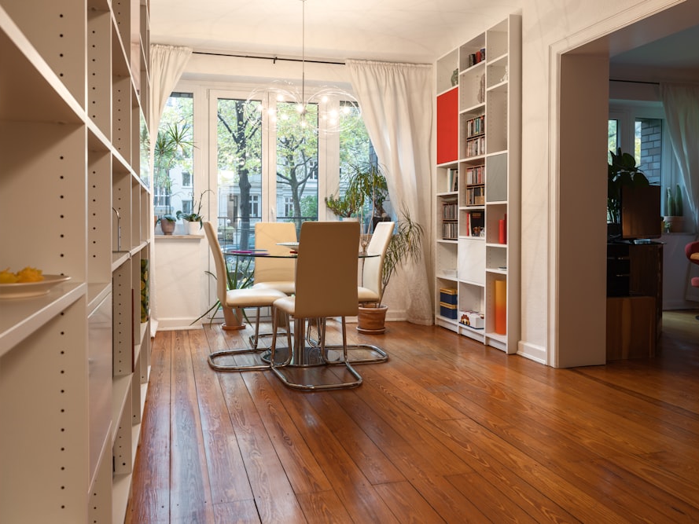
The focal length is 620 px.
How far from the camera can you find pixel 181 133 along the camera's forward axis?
19.4ft

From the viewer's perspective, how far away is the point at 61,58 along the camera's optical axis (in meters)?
1.11

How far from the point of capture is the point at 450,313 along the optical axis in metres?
5.76

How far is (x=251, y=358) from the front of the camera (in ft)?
14.6

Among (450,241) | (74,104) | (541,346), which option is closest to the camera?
(74,104)

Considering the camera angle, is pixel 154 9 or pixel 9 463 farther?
pixel 154 9

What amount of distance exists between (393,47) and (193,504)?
478 cm

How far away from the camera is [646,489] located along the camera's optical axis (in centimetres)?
227

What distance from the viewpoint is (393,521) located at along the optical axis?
2.02 meters

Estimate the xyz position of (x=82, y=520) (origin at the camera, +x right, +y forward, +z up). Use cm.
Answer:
(-46, 107, -44)

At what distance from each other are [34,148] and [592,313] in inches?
155

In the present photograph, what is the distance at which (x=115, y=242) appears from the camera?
92.4 inches

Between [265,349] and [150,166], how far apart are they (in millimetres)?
1828

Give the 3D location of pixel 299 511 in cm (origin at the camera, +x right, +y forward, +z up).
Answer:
(-17, 208, -83)

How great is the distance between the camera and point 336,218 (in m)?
6.34

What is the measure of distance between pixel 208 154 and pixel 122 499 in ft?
14.3

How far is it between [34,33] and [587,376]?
374cm

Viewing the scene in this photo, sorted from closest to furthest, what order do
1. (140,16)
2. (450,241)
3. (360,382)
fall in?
(140,16) → (360,382) → (450,241)

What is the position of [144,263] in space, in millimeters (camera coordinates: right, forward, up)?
(-1013, 3069, -8)

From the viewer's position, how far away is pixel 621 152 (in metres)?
7.11

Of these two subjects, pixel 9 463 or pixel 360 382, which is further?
pixel 360 382

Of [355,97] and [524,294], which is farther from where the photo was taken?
[355,97]

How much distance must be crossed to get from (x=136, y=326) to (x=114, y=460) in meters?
0.53
